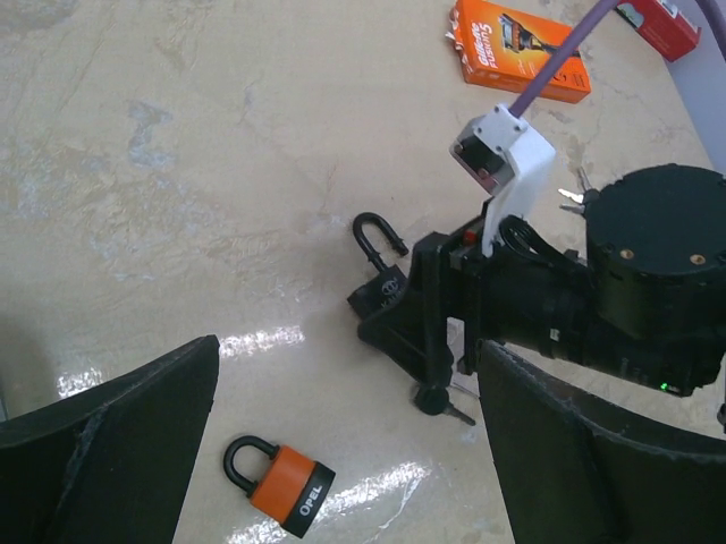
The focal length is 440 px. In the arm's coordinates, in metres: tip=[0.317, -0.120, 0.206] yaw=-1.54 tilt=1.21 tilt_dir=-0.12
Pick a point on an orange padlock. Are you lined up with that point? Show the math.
Orange padlock: pixel (290, 492)
Spot straight below the gripper: (260, 393)
Gap right in the picture ≈ 0.021 m
Gap up in the picture ≈ -0.064 m
Picture right, in the arm's axes = (cos(yaw), sin(yaw)) = (cos(-1.54), sin(-1.54)) = (0.031, -1.000)
Picture up, in the arm's axes = (-sin(yaw), cos(yaw)) = (1.000, 0.031)
Move = gap right × picture right + gap up × picture up = 0.021 × (0.031, -1.000) + (-0.064) × (1.000, 0.031) = (-0.063, -0.023) m
Target = tip + move = (0.317, -0.120) + (-0.063, -0.023) = (0.254, -0.143) m
Length of the move = √((-0.063)² + (-0.023)²) = 0.067 m
Lined up (within 0.02 m)? 0.067 ≥ 0.02, so no
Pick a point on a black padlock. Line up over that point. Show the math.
Black padlock: pixel (374, 295)
Spot straight below the gripper: (260, 393)
Gap right in the picture ≈ 0.079 m
Gap up in the picture ≈ 0.077 m
Picture right, in the arm's axes = (cos(yaw), sin(yaw)) = (cos(-1.54), sin(-1.54)) = (0.031, -1.000)
Picture up, in the arm's axes = (-sin(yaw), cos(yaw)) = (1.000, 0.031)
Move = gap right × picture right + gap up × picture up = 0.079 × (0.031, -1.000) + 0.077 × (1.000, 0.031) = (0.079, -0.077) m
Target = tip + move = (0.317, -0.120) + (0.079, -0.077) = (0.396, -0.197) m
Length of the move = √(0.079² + (-0.077)²) = 0.110 m
Lined up before the move (within 0.02 m)? 0.110 ≥ 0.02, so no
